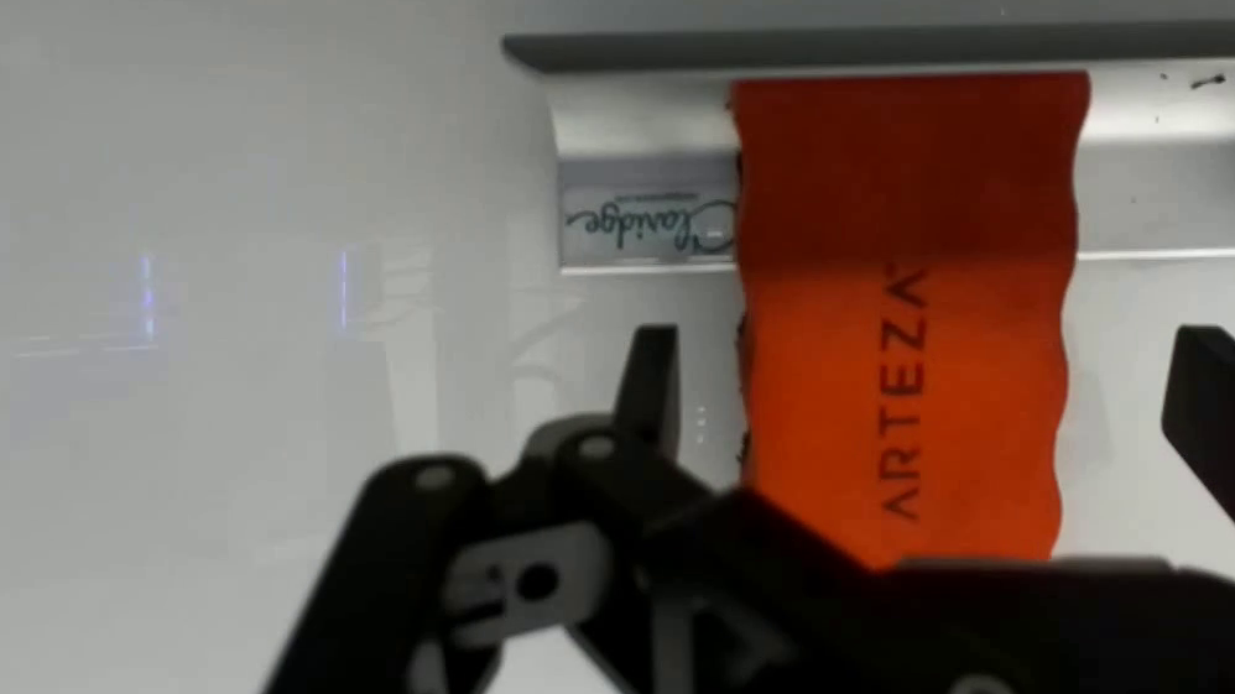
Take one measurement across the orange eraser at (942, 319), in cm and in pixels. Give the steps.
Real span ≈ 5.1 cm
Endpoints: (742, 325), (1062, 317)
Span in pixels = √((1062 − 742)² + (325 − 317)²) = 320 px
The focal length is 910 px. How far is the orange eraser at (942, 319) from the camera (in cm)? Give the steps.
Distance = focal length × real span ÷ span in pixels = 910 × 5.1 ÷ 320 = 14.5 cm
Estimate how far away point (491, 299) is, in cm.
19.9
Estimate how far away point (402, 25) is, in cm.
19.3
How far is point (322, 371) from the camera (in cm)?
20.1
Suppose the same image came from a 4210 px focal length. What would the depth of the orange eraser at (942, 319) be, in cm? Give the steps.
Distance = focal length × real span ÷ span in pixels = 4210 × 5.1 ÷ 320 = 67.1 cm
